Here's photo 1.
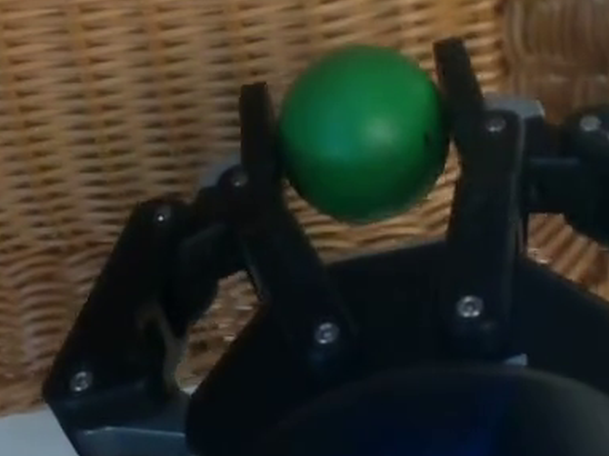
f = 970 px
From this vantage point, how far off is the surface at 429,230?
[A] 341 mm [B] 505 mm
A
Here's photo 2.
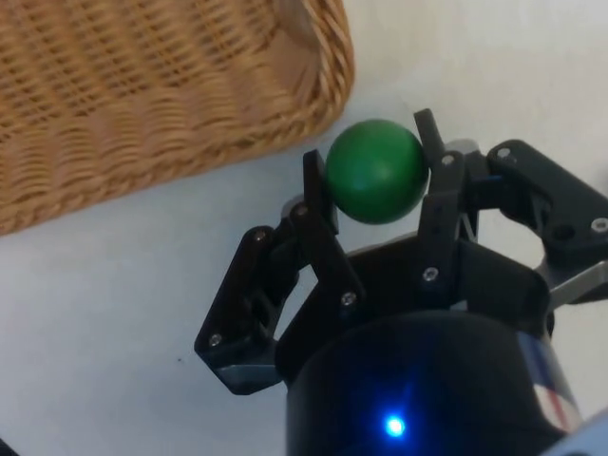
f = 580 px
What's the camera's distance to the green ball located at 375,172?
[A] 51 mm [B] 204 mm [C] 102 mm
B
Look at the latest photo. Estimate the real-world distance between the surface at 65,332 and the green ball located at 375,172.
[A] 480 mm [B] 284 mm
B
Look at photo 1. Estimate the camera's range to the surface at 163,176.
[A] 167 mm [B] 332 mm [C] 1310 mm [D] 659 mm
B
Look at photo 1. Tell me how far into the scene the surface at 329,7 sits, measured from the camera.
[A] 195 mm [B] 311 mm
B
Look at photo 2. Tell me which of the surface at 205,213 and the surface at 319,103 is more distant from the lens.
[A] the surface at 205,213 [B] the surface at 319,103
A
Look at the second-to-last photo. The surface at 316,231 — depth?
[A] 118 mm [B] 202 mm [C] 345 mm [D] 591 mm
C
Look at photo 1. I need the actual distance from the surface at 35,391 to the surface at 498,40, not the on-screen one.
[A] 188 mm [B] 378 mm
A
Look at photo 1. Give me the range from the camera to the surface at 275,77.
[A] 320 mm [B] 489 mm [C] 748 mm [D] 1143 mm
A
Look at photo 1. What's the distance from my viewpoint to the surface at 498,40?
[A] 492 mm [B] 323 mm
B
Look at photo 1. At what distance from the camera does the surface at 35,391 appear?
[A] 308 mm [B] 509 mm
A
